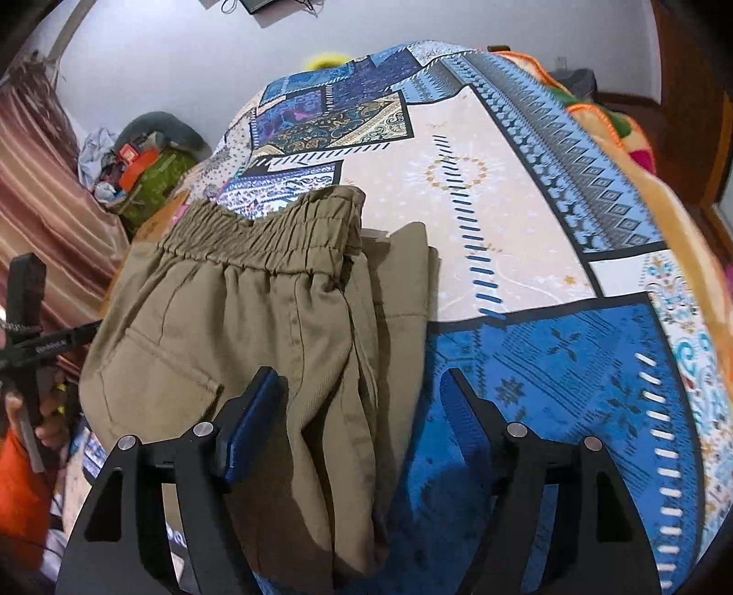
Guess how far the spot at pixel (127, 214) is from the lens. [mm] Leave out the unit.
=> 1224
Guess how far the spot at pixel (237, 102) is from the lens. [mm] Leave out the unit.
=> 1162
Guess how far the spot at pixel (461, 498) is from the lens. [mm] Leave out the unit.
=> 86
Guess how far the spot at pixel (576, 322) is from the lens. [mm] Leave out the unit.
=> 110
